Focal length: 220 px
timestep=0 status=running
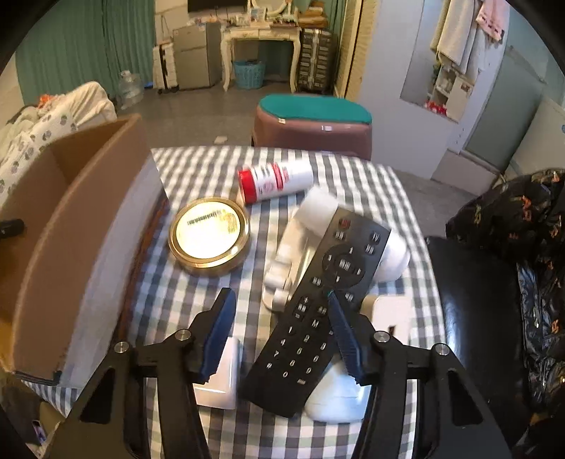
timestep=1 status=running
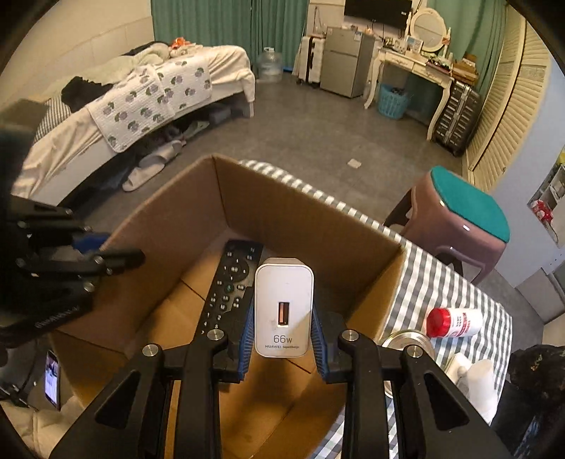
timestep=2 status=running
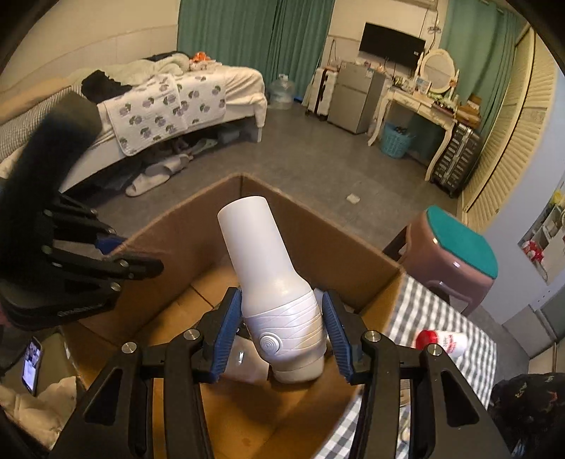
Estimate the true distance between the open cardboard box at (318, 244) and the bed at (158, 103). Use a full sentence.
In the real scene, the open cardboard box at (318, 244) and the bed at (158, 103) are separated by 118.9 cm, point to point.
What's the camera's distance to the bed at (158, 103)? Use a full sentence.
The bed at (158, 103) sits 85.5 cm from the camera.
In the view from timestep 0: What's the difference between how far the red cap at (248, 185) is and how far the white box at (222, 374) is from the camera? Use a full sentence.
The depth of the red cap at (248, 185) exceeds that of the white box at (222, 374) by 9.2 cm.
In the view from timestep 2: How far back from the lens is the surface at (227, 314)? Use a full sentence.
Measured from the camera, the surface at (227, 314) is 9.3 cm away.
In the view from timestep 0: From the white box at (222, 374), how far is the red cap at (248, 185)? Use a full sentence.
The actual distance between the white box at (222, 374) and the red cap at (248, 185) is close to 16.8 cm.
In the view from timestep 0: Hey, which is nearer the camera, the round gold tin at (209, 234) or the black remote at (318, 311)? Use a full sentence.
Depth-wise, of the round gold tin at (209, 234) and the black remote at (318, 311), the nearer is the black remote.
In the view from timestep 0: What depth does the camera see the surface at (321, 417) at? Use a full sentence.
The distance between the lens and the surface at (321, 417) is 10.9 cm.
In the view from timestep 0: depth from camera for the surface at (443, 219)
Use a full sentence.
The surface at (443, 219) is at a depth of 97.7 cm.
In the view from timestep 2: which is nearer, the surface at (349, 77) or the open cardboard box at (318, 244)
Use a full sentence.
The nearer to the camera, of the surface at (349, 77) and the open cardboard box at (318, 244), is the open cardboard box at (318, 244).
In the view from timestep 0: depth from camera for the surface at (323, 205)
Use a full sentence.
The scene depth at the surface at (323, 205) is 15.8 cm.
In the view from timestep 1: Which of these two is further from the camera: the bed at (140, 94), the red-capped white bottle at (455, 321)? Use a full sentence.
Seen from the camera, of the bed at (140, 94) and the red-capped white bottle at (455, 321) the further one is the bed.
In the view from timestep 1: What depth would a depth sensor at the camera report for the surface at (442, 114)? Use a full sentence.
The camera is separated from the surface at (442, 114) by 134.9 cm.
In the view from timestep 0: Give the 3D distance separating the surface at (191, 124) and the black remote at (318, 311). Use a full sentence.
The black remote at (318, 311) lies at a distance from the surface at (191, 124) of about 169.2 cm.
